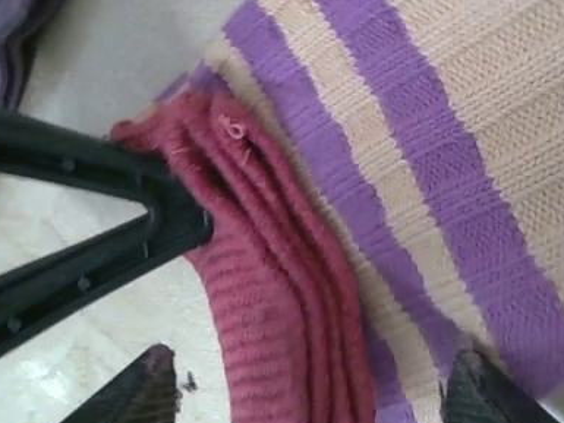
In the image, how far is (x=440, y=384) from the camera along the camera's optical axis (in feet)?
0.354

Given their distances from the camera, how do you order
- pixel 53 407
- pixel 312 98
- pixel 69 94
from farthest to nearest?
pixel 53 407 > pixel 69 94 > pixel 312 98

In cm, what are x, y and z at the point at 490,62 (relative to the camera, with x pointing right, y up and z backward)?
(3.5, 2.5, -9.4)

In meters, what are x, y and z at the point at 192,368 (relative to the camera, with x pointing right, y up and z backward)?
(-0.025, -0.044, -0.167)

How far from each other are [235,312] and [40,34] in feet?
0.429

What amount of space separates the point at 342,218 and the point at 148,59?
78 mm

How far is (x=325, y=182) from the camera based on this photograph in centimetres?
11.4

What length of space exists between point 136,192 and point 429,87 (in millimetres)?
64

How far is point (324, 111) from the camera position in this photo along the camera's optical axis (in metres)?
0.111

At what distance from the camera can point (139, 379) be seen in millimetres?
85

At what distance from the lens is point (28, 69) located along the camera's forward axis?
0.202m

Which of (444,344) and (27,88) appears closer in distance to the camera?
(444,344)

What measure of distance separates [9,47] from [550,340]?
0.593ft

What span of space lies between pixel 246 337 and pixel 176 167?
38 mm

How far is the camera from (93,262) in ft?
0.406

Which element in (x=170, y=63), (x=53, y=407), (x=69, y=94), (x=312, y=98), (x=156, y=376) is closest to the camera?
(x=156, y=376)

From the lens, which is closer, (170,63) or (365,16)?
(365,16)

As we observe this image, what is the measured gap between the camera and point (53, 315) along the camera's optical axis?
12.2cm

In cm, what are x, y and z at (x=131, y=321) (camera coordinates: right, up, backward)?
(-4.7, -3.4, -18.5)

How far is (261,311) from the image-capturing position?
115 millimetres

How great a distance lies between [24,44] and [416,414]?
17.1cm

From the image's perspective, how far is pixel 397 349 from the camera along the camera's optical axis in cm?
11.3

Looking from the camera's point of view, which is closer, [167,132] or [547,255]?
[547,255]
